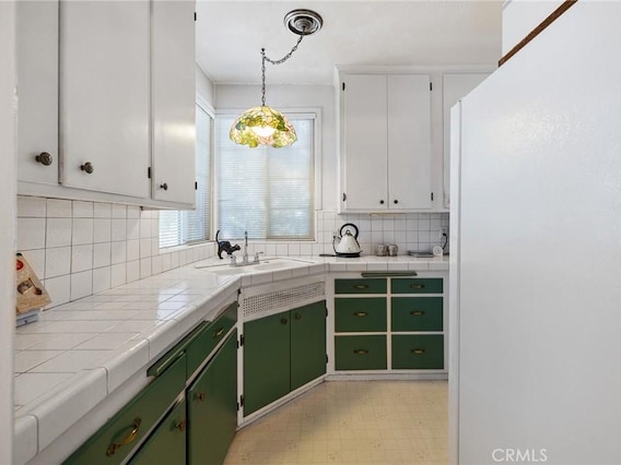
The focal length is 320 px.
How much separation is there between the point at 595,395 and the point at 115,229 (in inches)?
70.8

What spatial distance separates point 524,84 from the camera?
0.63 meters

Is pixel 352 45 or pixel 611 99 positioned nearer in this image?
pixel 611 99

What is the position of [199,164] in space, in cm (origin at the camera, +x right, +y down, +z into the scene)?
(-93, -58, 270)

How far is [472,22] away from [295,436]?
276cm

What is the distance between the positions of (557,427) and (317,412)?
1.71 metres

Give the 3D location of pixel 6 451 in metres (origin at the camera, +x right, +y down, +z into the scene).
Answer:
(-0.32, 0.23, 0.35)

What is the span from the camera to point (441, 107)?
101 inches

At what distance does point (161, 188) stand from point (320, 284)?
4.35ft

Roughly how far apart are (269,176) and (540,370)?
261 centimetres

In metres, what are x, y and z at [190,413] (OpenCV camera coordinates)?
(-0.41, 0.63, 1.11)

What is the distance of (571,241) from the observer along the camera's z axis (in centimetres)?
51

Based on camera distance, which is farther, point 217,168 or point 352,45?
point 217,168

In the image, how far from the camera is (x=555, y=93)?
54 centimetres

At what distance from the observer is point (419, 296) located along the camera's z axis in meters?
2.37

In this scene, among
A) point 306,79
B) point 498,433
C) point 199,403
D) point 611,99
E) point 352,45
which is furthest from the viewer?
point 306,79

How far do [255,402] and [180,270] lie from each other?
37.2 inches

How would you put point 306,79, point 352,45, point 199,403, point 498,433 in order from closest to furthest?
point 498,433
point 199,403
point 352,45
point 306,79

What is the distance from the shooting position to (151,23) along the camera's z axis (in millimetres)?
1298

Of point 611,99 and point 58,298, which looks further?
point 58,298

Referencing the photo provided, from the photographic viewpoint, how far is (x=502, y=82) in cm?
71

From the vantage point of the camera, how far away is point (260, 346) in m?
1.91

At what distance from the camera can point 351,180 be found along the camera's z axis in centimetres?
261
